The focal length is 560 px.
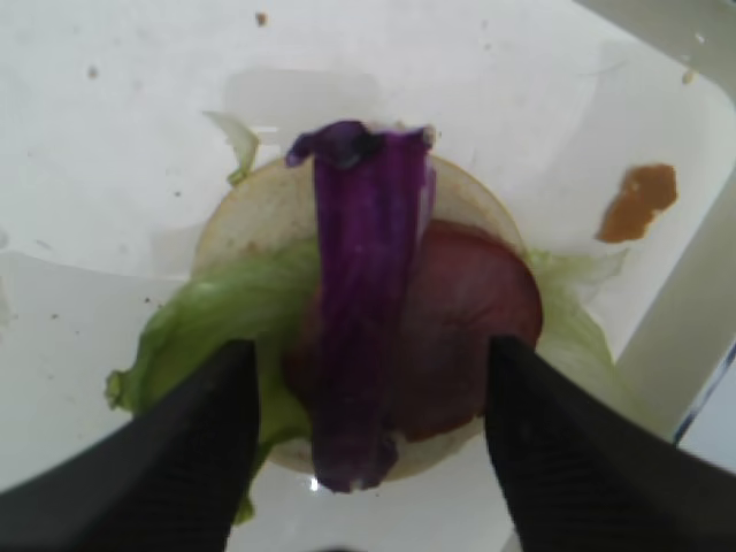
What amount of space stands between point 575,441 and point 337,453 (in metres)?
0.065

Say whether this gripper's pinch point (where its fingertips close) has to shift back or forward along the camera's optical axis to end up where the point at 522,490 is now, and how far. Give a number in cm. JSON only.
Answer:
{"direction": "back", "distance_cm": 2.5}

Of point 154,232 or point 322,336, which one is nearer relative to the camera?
point 322,336

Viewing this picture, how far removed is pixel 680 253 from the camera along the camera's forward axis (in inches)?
6.39

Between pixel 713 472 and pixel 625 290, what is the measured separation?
10.2 cm

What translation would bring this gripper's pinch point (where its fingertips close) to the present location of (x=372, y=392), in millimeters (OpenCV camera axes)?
(0, 3, 0)

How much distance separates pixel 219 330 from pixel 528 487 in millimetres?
69

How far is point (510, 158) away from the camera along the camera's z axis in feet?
0.492

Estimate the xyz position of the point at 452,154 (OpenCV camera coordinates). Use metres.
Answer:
(0.022, -0.025, 0.148)

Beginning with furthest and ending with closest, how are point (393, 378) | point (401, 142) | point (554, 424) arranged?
point (393, 378) → point (401, 142) → point (554, 424)

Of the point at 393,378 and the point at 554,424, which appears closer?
the point at 554,424

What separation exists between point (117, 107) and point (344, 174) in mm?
69

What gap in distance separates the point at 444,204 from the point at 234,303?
0.055 m

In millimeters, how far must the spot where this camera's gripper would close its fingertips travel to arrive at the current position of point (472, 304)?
27

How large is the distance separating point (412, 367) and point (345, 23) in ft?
0.275

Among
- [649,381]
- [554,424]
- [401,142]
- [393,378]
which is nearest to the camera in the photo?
[554,424]

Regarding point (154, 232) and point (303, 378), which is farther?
point (154, 232)

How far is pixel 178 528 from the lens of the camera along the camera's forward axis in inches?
2.87

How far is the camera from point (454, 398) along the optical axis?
136 millimetres

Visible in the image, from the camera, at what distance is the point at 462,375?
0.438 feet

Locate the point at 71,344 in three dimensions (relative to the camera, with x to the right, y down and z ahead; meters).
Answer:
(-0.080, 0.025, 0.152)

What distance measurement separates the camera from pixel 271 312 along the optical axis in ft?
0.412

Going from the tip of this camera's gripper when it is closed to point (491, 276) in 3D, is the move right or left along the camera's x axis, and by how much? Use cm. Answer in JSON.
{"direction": "right", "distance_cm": 2.6}

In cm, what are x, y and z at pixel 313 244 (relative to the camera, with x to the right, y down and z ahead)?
(-1.3, -0.1, 13.2)

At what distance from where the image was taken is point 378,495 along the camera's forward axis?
0.174 metres

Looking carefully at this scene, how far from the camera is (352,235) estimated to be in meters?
0.106

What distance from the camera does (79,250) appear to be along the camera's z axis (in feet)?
0.479
